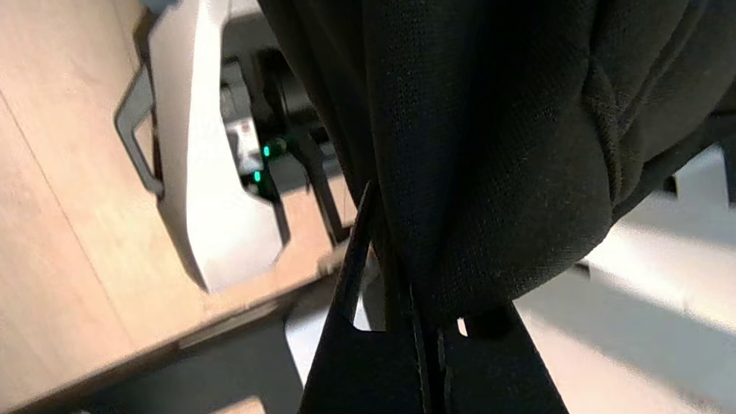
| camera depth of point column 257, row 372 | 29.4 cm |
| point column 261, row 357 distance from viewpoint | 29.4 cm |
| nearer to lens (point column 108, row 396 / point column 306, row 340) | point column 108, row 396 |
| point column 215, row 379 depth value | 28.5 cm |
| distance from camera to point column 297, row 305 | 30.4 cm |
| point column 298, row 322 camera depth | 29.9 cm |
